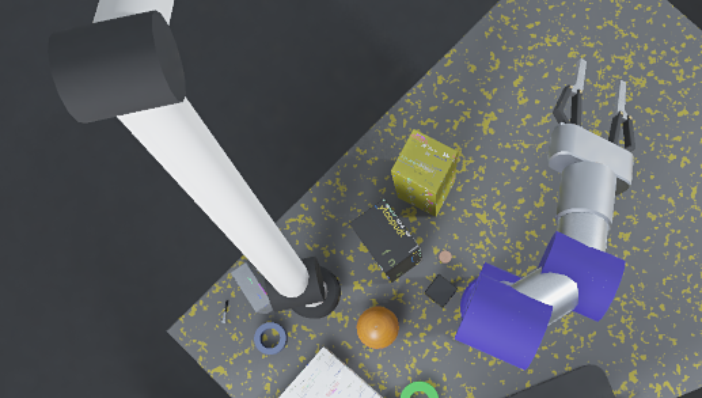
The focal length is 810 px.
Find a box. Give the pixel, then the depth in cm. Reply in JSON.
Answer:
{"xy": [425, 171], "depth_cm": 111.6}

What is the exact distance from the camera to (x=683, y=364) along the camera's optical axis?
1.225 m

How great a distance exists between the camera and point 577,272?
89.2 cm

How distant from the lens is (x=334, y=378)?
125.2cm

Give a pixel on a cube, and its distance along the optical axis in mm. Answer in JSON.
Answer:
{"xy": [440, 291], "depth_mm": 1249}

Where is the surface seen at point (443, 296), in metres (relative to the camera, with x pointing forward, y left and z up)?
(1.247, -0.144, -0.153)

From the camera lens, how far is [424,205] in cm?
126.1

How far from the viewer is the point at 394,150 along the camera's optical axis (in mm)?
1337

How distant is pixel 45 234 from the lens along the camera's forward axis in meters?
2.053

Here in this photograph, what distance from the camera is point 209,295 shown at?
4.347 feet

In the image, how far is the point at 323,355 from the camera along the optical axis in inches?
49.61

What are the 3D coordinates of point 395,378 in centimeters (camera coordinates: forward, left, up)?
(127.0, -7.1, -28.5)
